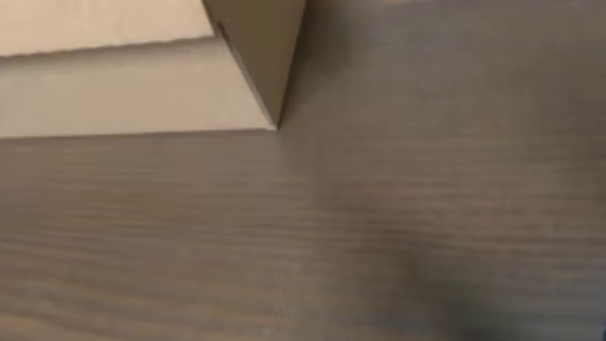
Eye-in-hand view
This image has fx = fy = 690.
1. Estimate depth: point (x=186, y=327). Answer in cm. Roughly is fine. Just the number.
25
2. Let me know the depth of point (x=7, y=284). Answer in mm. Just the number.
284
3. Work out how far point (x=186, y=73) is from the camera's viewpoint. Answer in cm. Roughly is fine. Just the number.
27
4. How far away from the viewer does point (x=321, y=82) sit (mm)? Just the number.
298
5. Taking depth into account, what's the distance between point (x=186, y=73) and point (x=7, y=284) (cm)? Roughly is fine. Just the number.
11
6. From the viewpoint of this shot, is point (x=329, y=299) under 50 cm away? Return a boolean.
true
